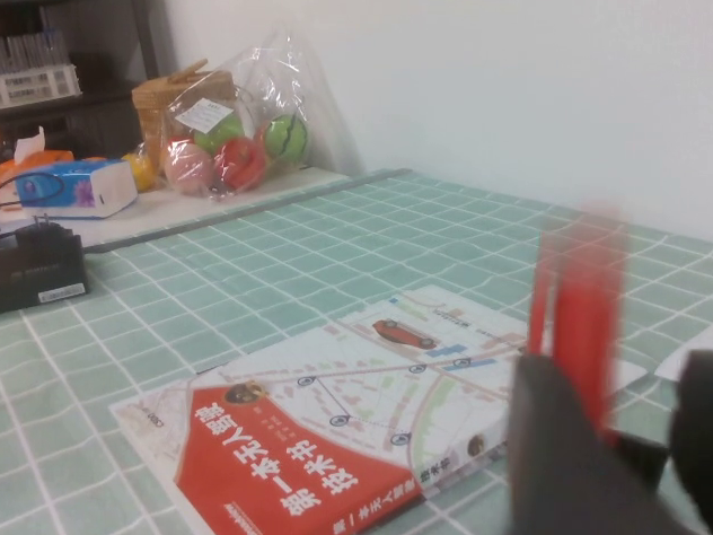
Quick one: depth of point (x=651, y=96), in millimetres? 659 mm
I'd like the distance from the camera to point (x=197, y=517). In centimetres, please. 33.1 cm
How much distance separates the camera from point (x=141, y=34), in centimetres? 148.4 cm
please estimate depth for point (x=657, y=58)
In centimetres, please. 64.2 cm
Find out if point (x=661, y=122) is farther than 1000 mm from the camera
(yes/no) no
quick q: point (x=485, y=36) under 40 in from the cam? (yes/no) yes
